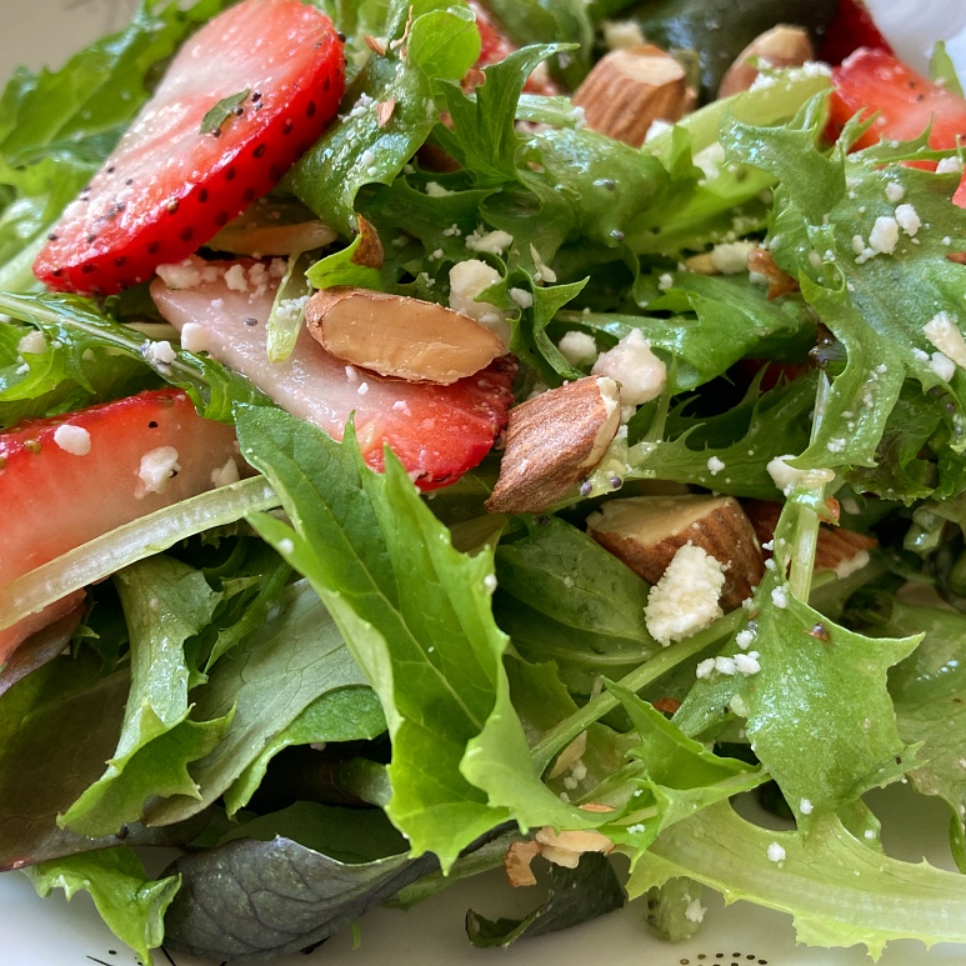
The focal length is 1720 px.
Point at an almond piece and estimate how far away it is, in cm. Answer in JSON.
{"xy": [399, 335], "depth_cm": 16.9}
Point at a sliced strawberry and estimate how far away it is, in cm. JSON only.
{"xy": [340, 386], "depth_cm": 17.2}
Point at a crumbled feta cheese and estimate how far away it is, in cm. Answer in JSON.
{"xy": [685, 596], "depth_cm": 16.7}
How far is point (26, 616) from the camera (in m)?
0.167
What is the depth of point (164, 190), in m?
0.177
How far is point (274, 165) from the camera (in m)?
0.179
